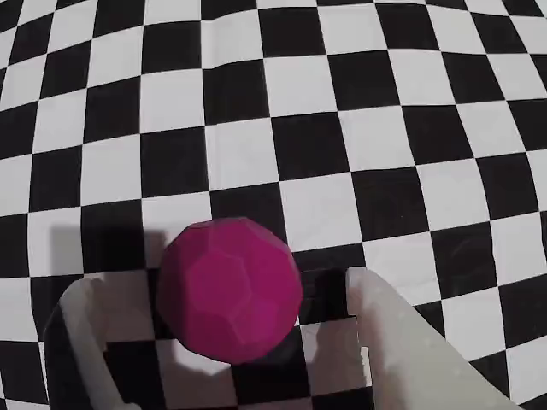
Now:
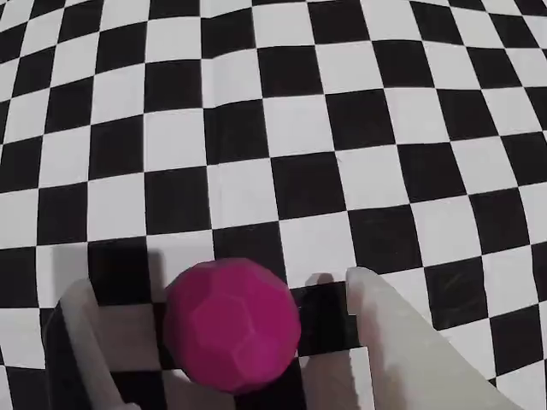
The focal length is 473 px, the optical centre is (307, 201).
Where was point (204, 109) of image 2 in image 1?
[203, 70]
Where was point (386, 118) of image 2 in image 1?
[390, 79]
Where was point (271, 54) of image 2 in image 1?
[272, 15]
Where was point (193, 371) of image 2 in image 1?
[188, 339]
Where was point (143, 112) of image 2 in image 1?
[140, 73]
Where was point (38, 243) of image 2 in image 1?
[30, 210]
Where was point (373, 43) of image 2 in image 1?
[377, 5]
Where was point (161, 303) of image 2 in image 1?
[156, 269]
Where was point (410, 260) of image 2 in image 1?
[416, 224]
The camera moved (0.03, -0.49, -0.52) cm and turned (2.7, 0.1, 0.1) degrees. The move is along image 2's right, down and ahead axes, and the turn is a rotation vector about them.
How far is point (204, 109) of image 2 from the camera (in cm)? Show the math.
Match in image 1: (203, 70)
Lens distortion: too large to triangulate
Depth by eye ≈ 14.5 cm
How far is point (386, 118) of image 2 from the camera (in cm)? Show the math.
Match in image 1: (390, 79)
Lens distortion: too large to triangulate
Depth by eye ≈ 14.8 cm
